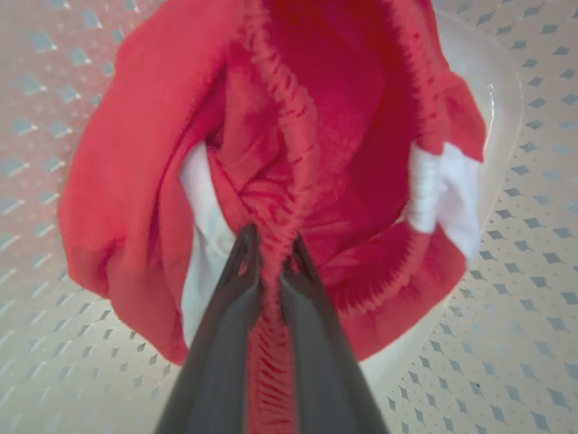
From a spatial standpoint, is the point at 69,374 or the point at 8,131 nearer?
the point at 8,131

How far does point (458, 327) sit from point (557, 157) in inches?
3.75

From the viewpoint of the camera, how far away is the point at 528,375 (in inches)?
5.11

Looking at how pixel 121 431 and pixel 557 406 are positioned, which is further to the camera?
pixel 121 431

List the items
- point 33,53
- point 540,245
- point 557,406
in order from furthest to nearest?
point 540,245 → point 557,406 → point 33,53

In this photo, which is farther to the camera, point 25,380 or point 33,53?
point 25,380

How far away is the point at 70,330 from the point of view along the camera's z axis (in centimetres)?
15.5

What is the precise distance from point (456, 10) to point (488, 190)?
96 mm

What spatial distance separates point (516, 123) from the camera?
6.47 inches

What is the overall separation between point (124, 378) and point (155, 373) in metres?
0.019

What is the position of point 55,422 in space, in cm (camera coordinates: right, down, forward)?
(-10.4, 9.2, 13.4)

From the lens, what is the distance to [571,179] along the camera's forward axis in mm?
134

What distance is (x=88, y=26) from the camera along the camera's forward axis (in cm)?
11.1

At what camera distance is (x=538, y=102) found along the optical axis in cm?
15.2

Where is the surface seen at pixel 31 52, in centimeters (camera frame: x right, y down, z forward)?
(-8.3, -5.3, 9.5)

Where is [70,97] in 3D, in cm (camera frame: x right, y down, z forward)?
(-8.5, -4.7, 11.7)

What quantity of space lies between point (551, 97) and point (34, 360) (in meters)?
0.264

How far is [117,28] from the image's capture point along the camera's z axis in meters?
0.123

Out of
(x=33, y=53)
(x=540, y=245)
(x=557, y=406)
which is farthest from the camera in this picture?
(x=540, y=245)

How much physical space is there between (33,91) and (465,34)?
0.655 ft

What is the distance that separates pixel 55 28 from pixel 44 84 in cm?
1.9

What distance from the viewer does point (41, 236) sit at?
0.419 ft

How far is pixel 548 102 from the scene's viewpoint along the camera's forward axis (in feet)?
0.484
